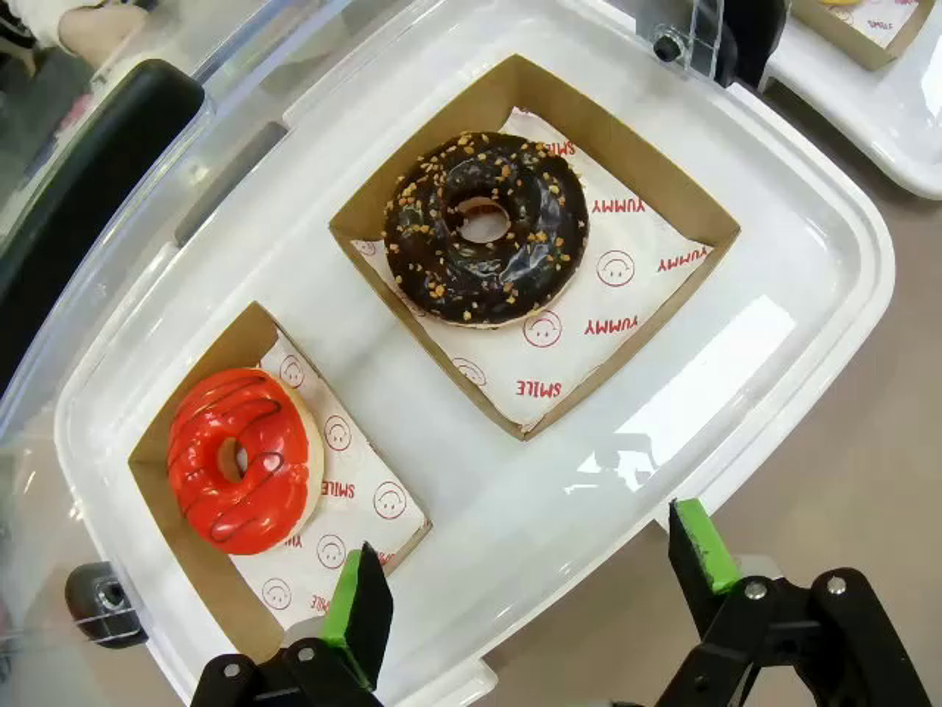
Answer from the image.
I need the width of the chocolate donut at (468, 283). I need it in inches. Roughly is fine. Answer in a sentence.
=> The width of the chocolate donut at (468, 283) is 4 in.
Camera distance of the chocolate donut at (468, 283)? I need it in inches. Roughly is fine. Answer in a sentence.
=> From the lens, the chocolate donut at (468, 283) is about 9 in away.
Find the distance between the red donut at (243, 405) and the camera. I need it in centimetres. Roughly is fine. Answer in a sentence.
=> The distance between the lens and the red donut at (243, 405) is 24 cm.
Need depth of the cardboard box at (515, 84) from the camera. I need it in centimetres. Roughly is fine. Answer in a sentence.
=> The camera sees the cardboard box at (515, 84) at a depth of 24 cm.
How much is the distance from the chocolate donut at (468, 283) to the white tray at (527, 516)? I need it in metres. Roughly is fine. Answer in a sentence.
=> Going straight from the chocolate donut at (468, 283) to the white tray at (527, 516) covers 0.11 m.
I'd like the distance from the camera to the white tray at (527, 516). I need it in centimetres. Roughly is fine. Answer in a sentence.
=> The distance between the lens and the white tray at (527, 516) is 24 cm.
